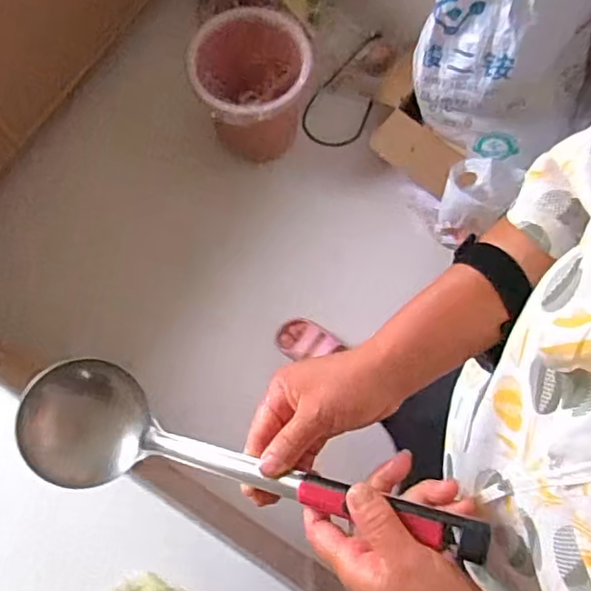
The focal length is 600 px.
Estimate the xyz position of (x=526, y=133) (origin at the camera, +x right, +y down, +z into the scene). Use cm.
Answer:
(51.1, -35.8, 131.3)

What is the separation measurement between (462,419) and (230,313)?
1.361m

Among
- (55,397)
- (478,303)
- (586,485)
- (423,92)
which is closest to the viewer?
(586,485)

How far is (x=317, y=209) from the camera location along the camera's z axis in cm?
174.8

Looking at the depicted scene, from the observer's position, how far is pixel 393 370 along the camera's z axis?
15.84 inches

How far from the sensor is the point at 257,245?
1.820 meters

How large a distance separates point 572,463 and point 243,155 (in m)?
1.544

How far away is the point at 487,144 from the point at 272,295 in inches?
29.90

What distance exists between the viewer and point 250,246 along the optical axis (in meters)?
1.823

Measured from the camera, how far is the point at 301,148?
1677mm

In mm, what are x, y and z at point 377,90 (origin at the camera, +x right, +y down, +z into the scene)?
(239, -594, 1731)

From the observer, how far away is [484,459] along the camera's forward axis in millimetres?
378

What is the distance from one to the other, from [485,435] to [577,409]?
103mm

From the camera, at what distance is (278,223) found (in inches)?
70.27

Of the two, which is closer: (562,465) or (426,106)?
(562,465)

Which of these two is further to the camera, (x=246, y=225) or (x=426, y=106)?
(x=246, y=225)

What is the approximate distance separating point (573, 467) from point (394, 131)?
1.336 meters

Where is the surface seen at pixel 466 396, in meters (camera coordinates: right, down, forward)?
(0.151, 0.090, 0.524)

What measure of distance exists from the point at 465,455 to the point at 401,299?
4.505 ft

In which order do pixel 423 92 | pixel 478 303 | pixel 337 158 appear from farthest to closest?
pixel 337 158 → pixel 423 92 → pixel 478 303

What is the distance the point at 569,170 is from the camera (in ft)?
1.249

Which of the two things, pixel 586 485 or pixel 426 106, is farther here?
pixel 426 106

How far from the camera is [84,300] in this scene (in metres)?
1.759
